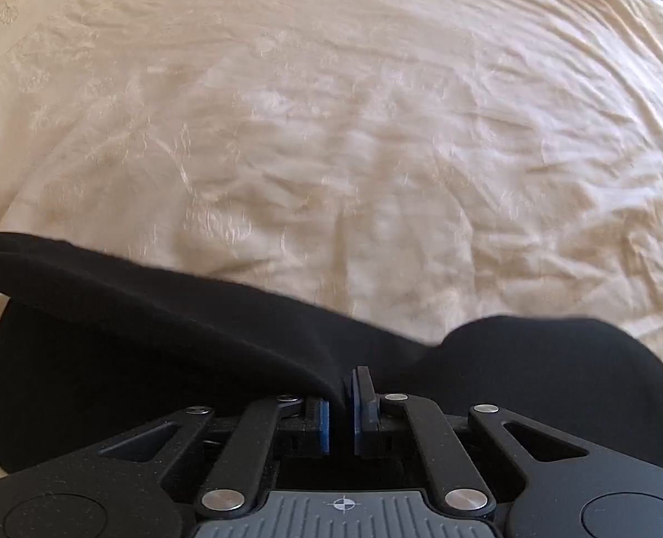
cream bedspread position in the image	(374,137)
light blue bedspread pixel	Not visible
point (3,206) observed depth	30.5 cm
